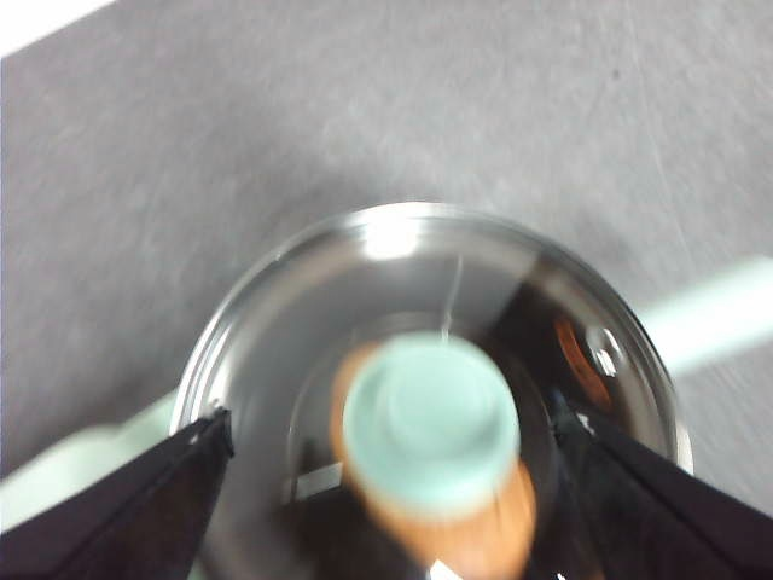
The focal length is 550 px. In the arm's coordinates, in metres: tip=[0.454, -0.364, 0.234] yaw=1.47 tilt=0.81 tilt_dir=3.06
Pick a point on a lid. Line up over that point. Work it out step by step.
Lid: at (527, 317)
Spot straight below the gripper: (400, 431)
Error right in the picture ≈ 0.045 m
Error up in the picture ≈ 0.051 m
Picture right, in the arm's axes = (cos(yaw), sin(yaw)) = (cos(1.47), sin(1.47)) = (0.101, 0.995)
Picture up, in the arm's axes = (-sin(yaw), cos(yaw)) = (-0.995, 0.101)
Move = error right × picture right + error up × picture up = 0.045 × (0.101, 0.995) + 0.051 × (-0.995, 0.101) = (-0.046, 0.050) m
New position = tip + move = (0.454, -0.364) + (-0.046, 0.050) = (0.408, -0.314) m
Distance to move = √((-0.046)² + 0.050²) = 0.068 m
Lined up to begin with (within 0.02 m)? 0.068 ≥ 0.02, so no
